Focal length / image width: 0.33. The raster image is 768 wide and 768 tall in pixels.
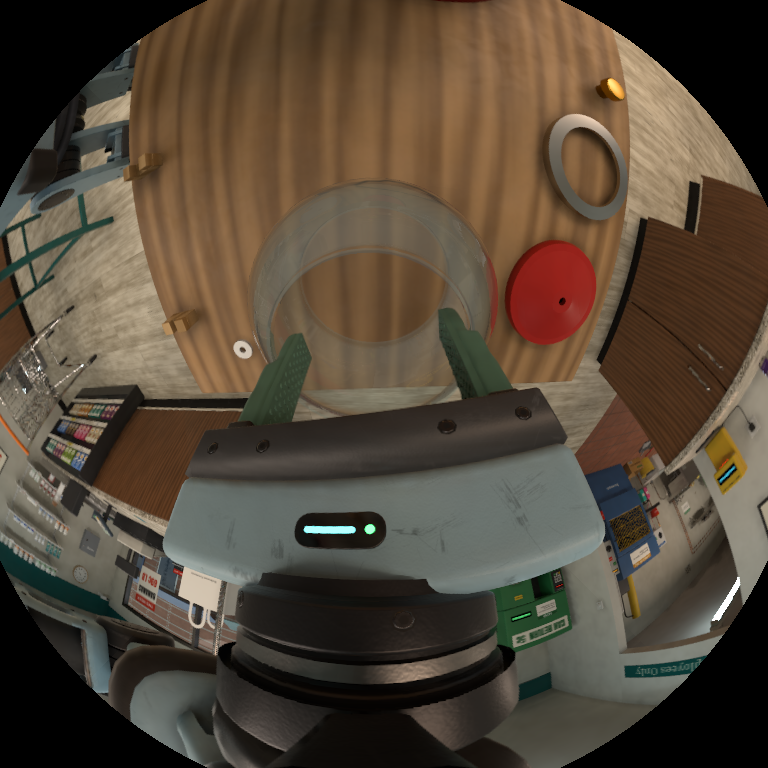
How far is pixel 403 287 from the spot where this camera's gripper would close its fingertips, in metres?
0.12

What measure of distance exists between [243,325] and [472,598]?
309mm

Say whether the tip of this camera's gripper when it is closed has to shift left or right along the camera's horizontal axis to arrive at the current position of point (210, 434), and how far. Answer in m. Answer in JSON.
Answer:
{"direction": "left", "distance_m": 0.052}

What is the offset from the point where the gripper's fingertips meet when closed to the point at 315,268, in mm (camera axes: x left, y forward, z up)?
(59, 75, 83)

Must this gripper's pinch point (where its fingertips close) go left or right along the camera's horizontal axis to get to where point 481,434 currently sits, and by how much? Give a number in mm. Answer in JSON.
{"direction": "right", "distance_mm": 31}

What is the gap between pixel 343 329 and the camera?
0.27 meters

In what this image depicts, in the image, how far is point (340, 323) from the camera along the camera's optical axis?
0.27 m

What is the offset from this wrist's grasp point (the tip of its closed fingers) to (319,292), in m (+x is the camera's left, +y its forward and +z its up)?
(0.058, 0.092, 0.063)

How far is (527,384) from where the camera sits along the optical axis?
1.37m

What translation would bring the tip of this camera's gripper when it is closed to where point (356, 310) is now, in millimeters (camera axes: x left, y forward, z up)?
(21, 107, 47)

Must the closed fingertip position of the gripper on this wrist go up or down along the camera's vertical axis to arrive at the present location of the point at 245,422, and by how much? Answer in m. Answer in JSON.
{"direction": "down", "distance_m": 0.045}

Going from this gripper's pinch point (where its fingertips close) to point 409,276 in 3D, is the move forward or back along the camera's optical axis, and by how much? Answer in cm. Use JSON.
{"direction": "forward", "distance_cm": 8.4}

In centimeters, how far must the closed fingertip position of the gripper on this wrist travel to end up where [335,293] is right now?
12.0

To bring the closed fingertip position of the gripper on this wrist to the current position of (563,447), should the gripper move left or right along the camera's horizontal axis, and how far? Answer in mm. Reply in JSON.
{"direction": "right", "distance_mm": 50}

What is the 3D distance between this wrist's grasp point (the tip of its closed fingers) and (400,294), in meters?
0.12

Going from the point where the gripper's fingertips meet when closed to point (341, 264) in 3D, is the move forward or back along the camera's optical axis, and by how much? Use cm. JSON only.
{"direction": "forward", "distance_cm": 7.4}

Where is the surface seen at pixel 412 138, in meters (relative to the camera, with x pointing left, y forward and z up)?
(-0.024, 0.145, 0.210)

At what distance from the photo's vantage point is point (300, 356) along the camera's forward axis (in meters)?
0.14

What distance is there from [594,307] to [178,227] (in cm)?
50.9

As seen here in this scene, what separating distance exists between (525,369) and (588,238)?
0.636 ft
